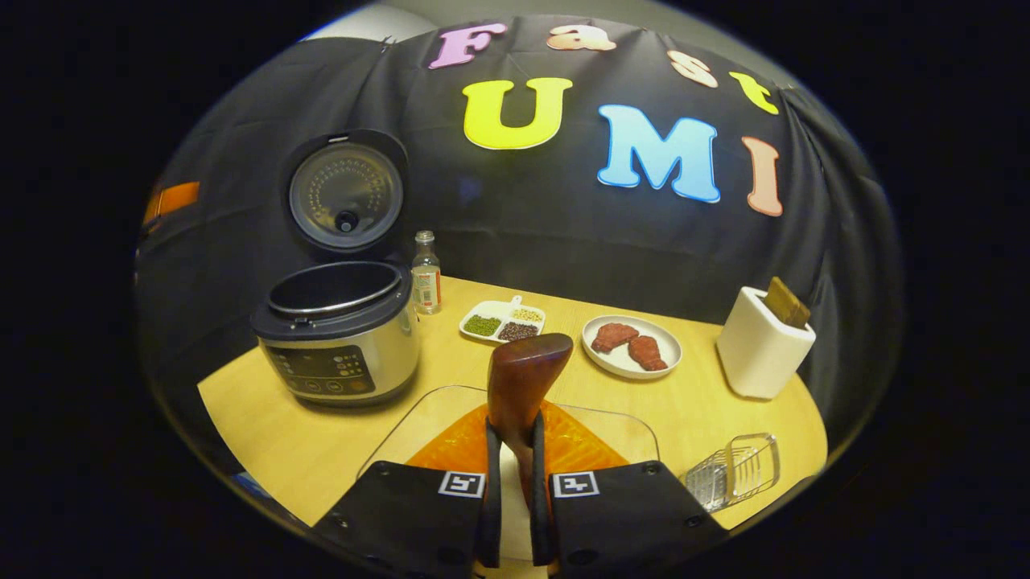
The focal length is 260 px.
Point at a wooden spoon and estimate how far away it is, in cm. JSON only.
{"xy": [521, 386], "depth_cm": 8.8}
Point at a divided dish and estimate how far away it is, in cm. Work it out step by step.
Position in the image: (503, 320)
Edges: (459, 327), (545, 314)
Apparent span = √((545 - 459)² + (327 - 314)²) = 87 px
Actual span ≈ 18.9 cm
Depth = focal length × actual span / apparent span = 260 × 18.9 / 87 = 56.5 cm
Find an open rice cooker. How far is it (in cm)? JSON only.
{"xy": [338, 338], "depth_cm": 20.2}
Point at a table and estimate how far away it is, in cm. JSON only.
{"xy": [708, 418], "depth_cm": 26.4}
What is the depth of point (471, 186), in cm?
68.6
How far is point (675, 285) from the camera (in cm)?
69.1
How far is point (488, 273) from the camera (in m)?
0.79
